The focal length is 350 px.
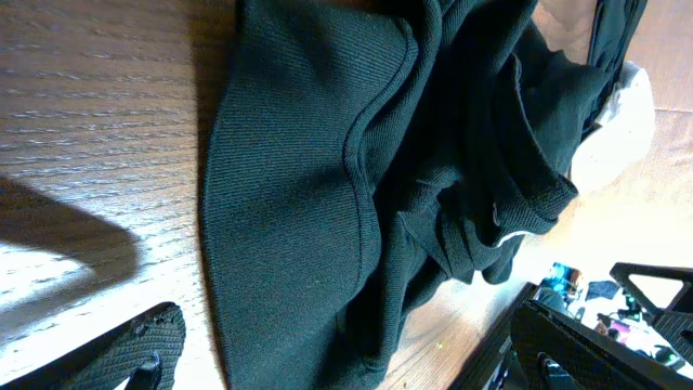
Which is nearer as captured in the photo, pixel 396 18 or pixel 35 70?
pixel 35 70

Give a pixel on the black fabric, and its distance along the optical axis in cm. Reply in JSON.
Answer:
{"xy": [357, 185], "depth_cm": 14.6}

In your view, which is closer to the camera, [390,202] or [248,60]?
[248,60]

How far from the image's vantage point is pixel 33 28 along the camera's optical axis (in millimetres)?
74

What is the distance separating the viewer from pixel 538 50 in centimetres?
27.5

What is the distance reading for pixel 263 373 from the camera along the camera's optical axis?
14.7cm

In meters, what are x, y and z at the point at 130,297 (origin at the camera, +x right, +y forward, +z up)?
(-0.065, 0.104, -0.030)

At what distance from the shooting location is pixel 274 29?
0.327 feet

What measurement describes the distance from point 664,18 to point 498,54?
88.6 cm

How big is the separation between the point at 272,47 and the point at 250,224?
0.188 feet

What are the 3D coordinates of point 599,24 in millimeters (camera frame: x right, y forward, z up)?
(347, 482, 237)

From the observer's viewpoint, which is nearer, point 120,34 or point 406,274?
point 120,34

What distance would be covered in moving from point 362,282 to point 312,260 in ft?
0.105

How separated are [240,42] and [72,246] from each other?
69 millimetres

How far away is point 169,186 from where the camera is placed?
0.104 m

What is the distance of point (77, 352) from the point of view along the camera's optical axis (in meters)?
0.065

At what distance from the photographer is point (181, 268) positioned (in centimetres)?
11.4

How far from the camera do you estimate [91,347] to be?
0.066 meters
